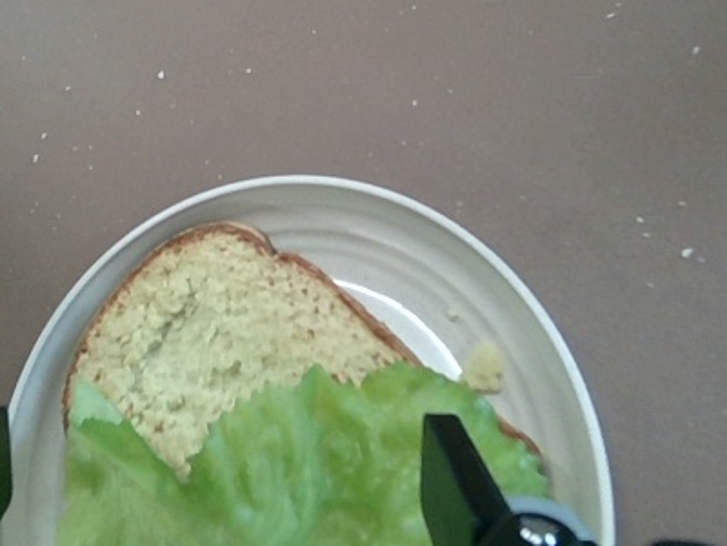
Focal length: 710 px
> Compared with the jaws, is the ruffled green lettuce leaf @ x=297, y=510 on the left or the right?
Right for the ruffled green lettuce leaf @ x=297, y=510.
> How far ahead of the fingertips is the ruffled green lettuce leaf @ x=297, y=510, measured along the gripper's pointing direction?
Close to 33 millimeters.
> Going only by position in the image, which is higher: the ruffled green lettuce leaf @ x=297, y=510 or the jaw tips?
In the image, the jaw tips appear higher than the ruffled green lettuce leaf @ x=297, y=510.
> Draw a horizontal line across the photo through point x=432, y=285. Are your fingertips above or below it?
The fingertips appear below point x=432, y=285 in the photo.
